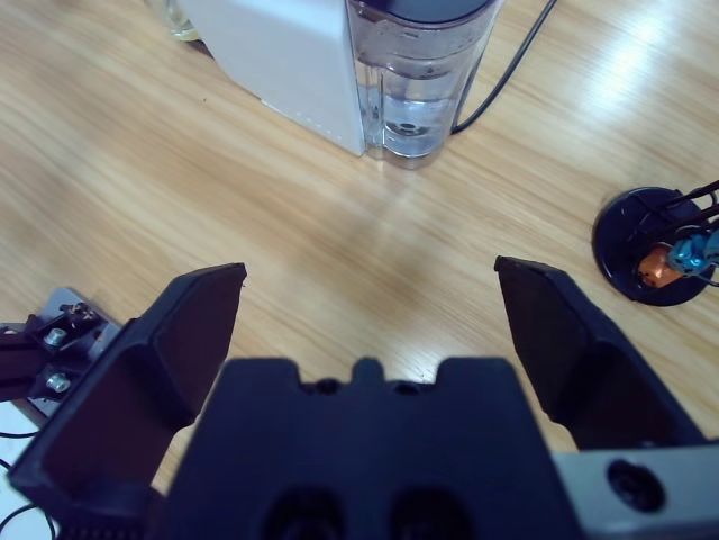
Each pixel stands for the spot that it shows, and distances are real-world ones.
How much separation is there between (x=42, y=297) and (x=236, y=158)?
250 millimetres

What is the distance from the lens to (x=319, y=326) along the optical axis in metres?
0.318

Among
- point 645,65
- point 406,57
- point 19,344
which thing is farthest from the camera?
point 645,65

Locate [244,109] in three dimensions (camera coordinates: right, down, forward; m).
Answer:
(-0.131, -0.185, 0.352)

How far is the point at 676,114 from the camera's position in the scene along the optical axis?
0.320 metres

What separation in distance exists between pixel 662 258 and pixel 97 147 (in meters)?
0.552

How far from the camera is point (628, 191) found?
30.8cm

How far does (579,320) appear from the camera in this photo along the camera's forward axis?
3.18 inches

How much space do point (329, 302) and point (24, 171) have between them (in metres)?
0.381

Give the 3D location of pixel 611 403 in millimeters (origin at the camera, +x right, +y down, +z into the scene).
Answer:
(55, 27, 75)

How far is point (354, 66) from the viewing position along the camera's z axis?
21.8cm

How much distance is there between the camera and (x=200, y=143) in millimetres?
351

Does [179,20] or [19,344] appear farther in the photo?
[179,20]

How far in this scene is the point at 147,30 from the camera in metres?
0.374

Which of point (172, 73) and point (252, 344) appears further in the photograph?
point (172, 73)

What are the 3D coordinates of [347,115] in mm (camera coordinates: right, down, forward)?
(-17, -138, 272)

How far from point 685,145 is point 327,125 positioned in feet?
1.142

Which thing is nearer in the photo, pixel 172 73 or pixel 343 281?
pixel 343 281

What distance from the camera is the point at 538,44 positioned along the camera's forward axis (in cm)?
33.9

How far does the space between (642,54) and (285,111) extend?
1.212 feet

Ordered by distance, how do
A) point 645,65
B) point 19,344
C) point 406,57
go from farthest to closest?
point 645,65 > point 19,344 > point 406,57

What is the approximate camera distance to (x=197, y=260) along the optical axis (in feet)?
1.097

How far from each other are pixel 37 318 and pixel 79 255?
7.3cm
